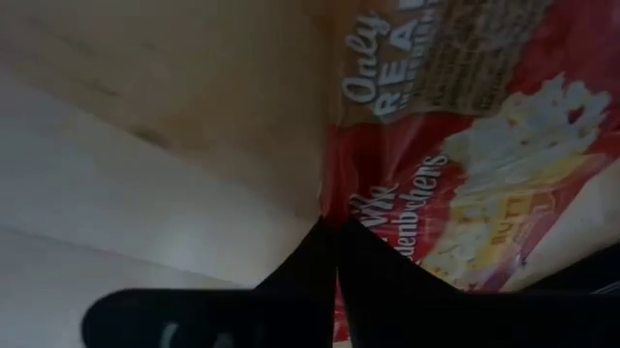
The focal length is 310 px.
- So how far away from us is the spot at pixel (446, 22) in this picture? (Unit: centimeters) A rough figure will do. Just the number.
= 7
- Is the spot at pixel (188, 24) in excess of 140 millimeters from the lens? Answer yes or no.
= No
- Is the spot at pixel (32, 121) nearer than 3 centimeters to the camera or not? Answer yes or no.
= No
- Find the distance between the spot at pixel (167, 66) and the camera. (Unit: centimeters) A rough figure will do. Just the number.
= 7
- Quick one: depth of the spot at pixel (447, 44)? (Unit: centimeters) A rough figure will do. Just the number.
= 8
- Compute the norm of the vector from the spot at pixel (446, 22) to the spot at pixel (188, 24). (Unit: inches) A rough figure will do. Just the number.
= 2
